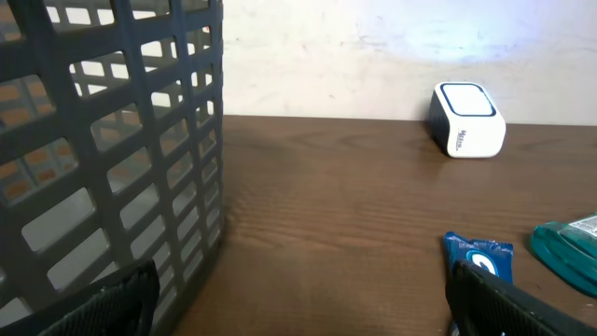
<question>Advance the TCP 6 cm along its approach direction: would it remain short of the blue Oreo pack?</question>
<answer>Yes.</answer>
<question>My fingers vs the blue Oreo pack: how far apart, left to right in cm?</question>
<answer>18.0 cm right.</answer>
